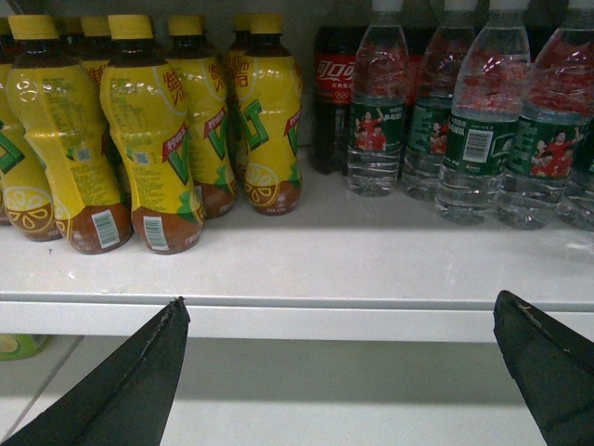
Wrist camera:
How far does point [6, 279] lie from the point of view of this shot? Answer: About 33.1 centimeters
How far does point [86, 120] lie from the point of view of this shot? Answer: About 30.9 centimeters
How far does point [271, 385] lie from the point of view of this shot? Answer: About 53.0 centimeters
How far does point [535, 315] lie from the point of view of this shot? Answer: About 8.6 centimeters
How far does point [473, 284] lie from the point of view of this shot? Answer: About 32.7 centimeters
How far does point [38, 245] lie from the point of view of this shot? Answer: About 37.7 centimeters
